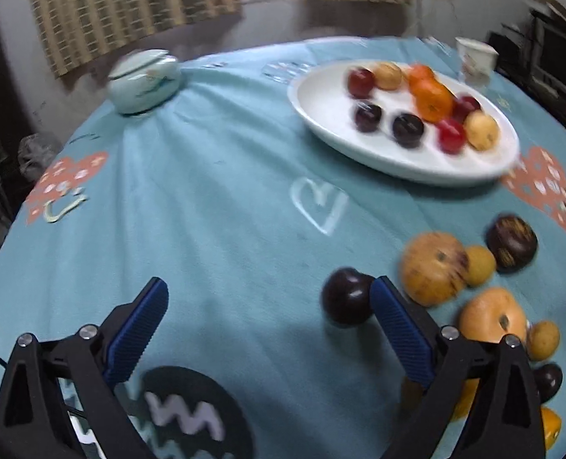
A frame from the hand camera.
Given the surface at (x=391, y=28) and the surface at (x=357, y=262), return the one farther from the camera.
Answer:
The surface at (x=391, y=28).
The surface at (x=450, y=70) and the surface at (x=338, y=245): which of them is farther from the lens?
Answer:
The surface at (x=450, y=70).
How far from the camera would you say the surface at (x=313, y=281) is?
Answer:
150 millimetres.
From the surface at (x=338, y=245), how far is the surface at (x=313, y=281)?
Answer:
30 millimetres.
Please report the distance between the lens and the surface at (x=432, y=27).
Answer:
748 millimetres.
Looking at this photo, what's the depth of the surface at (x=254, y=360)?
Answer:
123 millimetres.
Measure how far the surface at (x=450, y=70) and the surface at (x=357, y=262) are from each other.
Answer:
465 millimetres.
